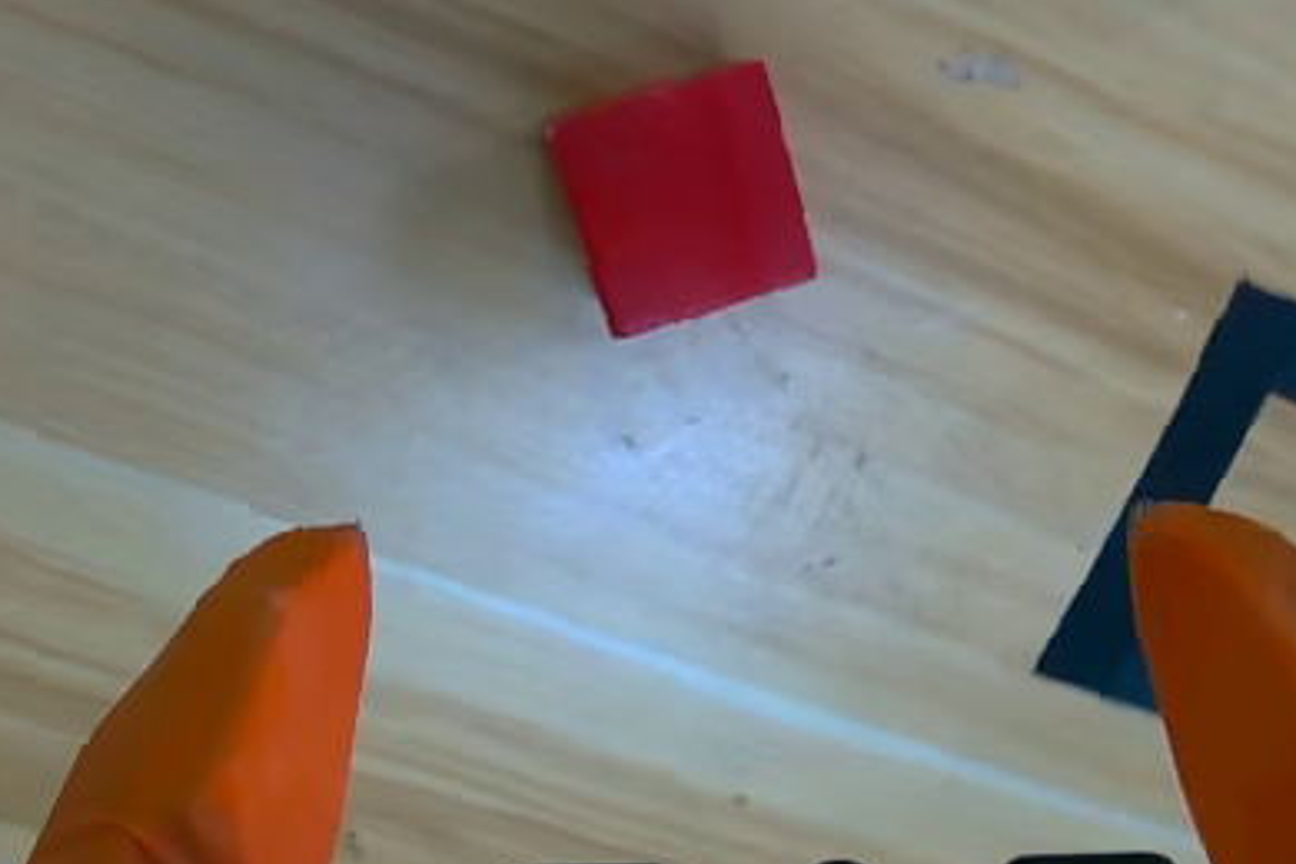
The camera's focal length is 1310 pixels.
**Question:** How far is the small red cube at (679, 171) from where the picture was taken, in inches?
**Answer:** 9.1

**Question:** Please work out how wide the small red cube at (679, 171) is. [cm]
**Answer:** 3.9

